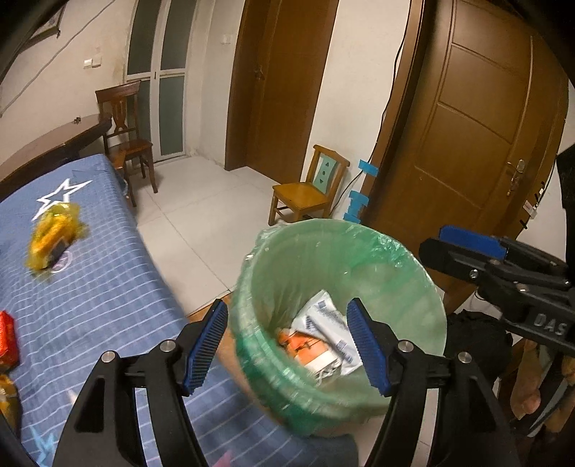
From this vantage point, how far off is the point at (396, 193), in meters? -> 1.197
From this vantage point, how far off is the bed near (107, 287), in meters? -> 0.154
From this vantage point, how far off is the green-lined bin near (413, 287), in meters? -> 0.258
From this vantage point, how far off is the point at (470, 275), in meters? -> 0.084
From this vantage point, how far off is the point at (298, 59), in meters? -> 1.145
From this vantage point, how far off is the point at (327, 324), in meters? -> 0.284
